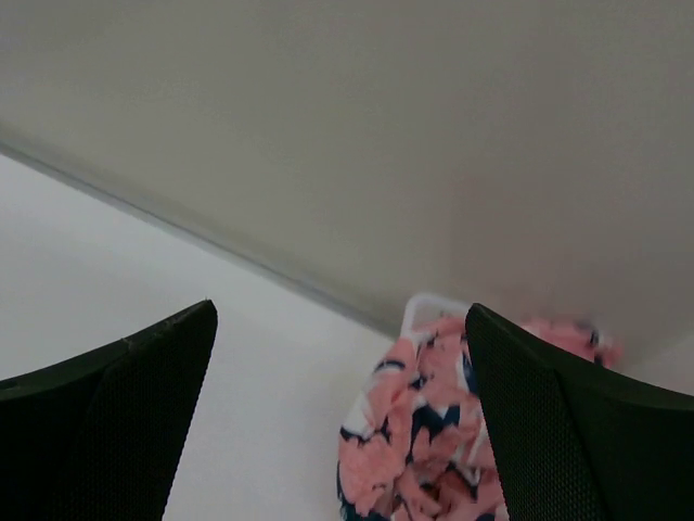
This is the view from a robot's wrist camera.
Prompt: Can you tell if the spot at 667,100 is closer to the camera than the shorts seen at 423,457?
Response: Yes.

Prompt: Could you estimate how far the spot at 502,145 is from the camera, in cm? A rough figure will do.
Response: 38cm.

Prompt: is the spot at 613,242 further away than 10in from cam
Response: Yes.

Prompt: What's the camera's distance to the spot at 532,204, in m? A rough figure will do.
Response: 0.41m.

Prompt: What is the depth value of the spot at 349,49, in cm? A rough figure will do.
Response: 36cm.

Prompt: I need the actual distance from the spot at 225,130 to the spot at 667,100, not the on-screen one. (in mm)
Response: 413mm.

